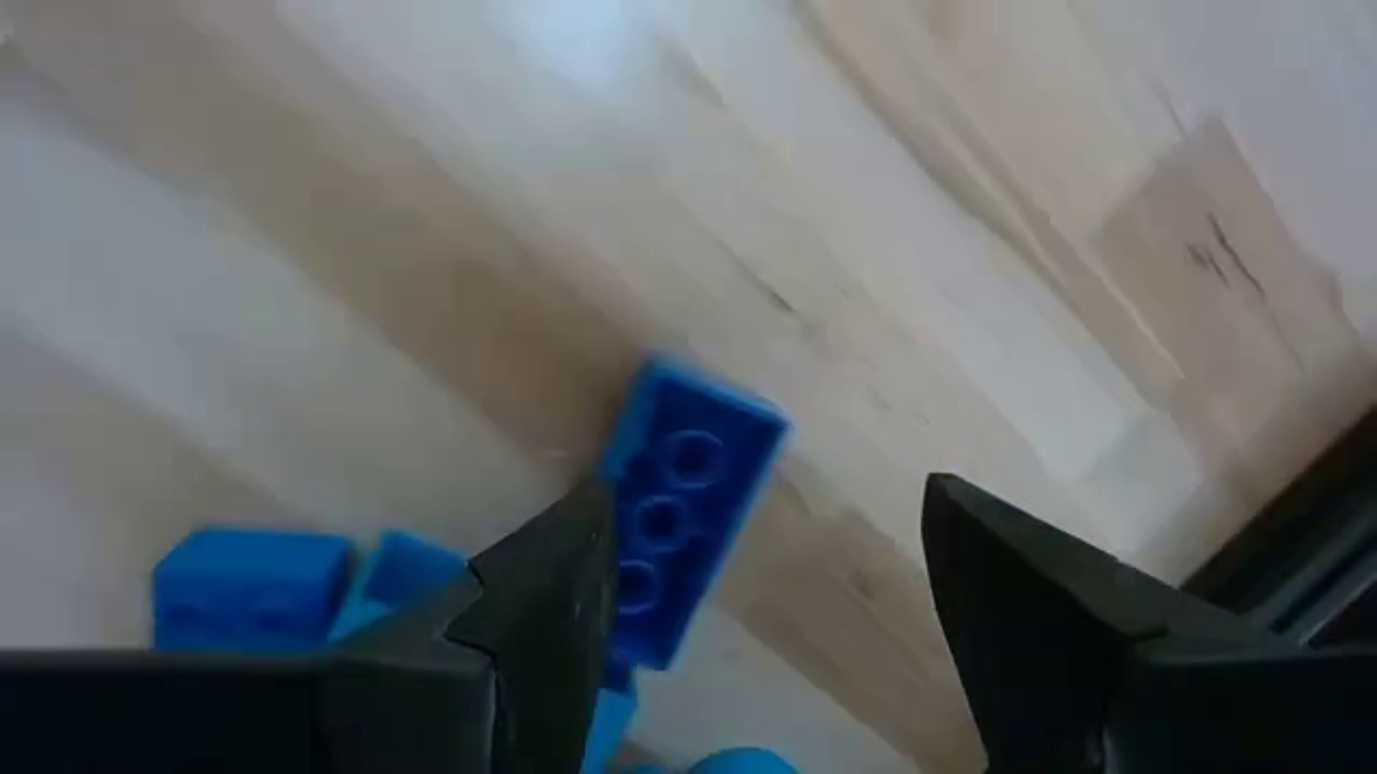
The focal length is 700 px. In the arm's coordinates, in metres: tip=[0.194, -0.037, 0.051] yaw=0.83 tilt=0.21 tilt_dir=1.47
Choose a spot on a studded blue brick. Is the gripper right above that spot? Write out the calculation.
Studded blue brick: at (672, 506)
Where the gripper would land: (713, 430)
Error right in the picture ≈ -0.009 m
Error up in the picture ≈ -0.017 m
Picture right, in the arm's axes = (cos(yaw), sin(yaw)) = (cos(0.83), sin(0.83)) = (0.675, 0.738)
Picture up, in the arm's axes = (-sin(yaw), cos(yaw)) = (-0.738, 0.675)
Move = error right × picture right + error up × picture up = -0.009 × (0.675, 0.738) + (-0.017) × (-0.738, 0.675) = (0.006, -0.018) m
New position = tip + move = (0.194, -0.037) + (0.006, -0.018) = (0.200, -0.055) m
Distance to move = √(0.006² + (-0.018)²) = 0.019 m
Lined up (within 0.02 m)? 0.019 < 0.02, so yes
